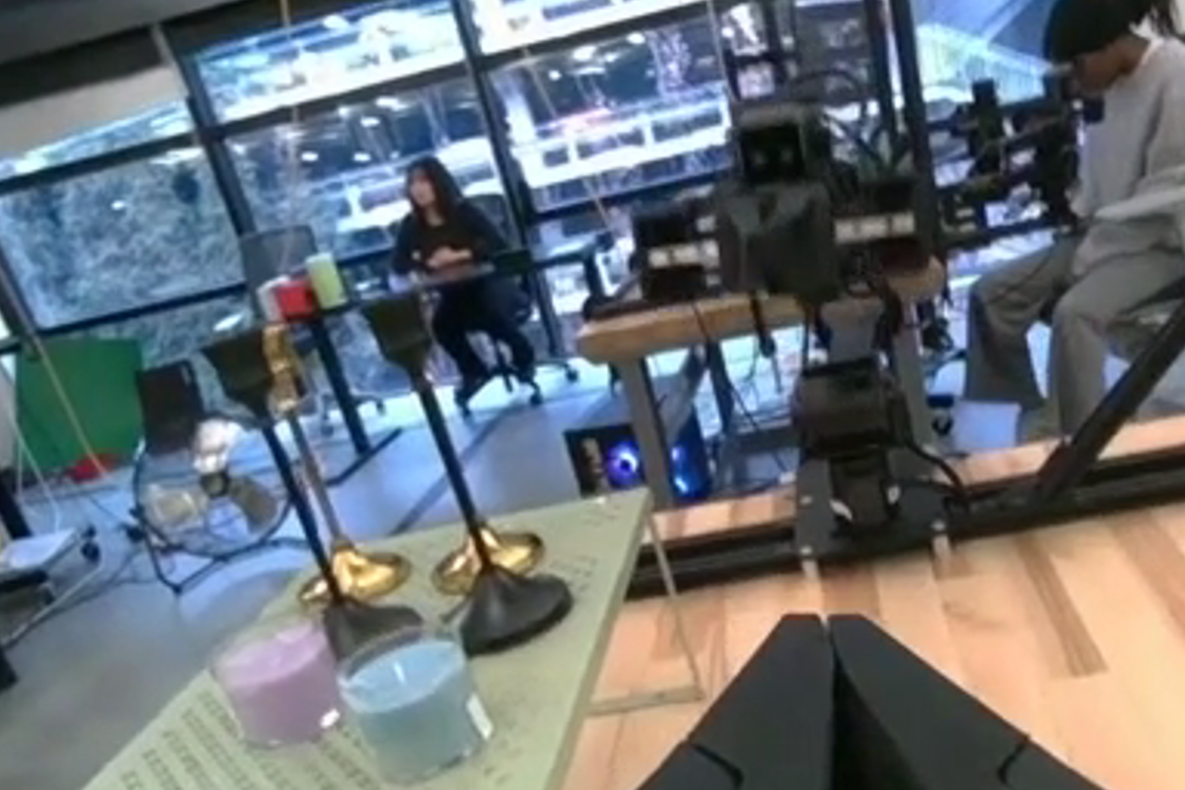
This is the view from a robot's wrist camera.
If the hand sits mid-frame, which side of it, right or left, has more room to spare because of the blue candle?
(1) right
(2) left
(1)
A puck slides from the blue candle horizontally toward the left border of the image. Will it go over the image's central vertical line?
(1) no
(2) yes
(1)
